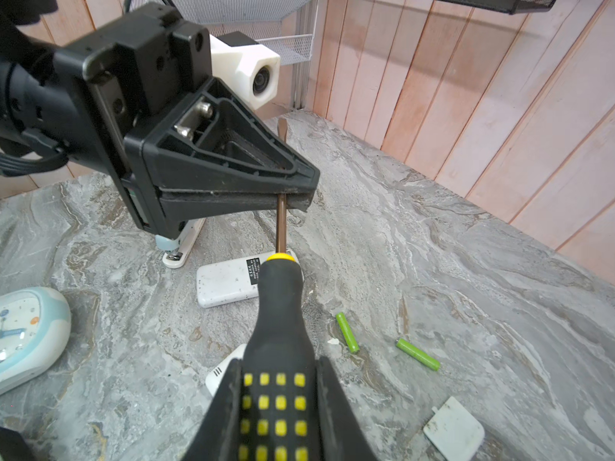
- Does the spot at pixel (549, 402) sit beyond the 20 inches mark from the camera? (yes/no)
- No
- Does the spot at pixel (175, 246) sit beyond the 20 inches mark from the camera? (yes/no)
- No
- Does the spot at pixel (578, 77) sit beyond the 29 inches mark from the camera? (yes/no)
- No
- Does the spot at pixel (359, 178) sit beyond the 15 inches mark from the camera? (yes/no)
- Yes
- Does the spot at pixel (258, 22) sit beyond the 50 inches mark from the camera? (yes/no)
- No
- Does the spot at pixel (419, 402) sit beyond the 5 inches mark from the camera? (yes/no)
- Yes
